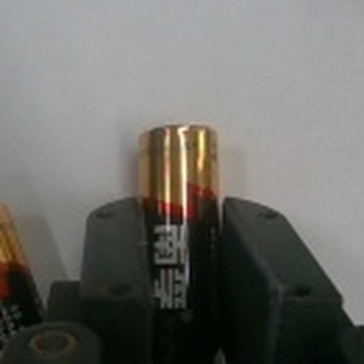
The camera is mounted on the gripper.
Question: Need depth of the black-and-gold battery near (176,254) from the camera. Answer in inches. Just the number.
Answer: 3.5

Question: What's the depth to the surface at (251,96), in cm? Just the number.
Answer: 12.0

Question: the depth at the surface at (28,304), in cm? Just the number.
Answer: 9.8

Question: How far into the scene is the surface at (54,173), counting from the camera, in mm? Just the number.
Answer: 115

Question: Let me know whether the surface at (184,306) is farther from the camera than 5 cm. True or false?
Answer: true

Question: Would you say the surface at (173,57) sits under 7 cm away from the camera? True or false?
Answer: false

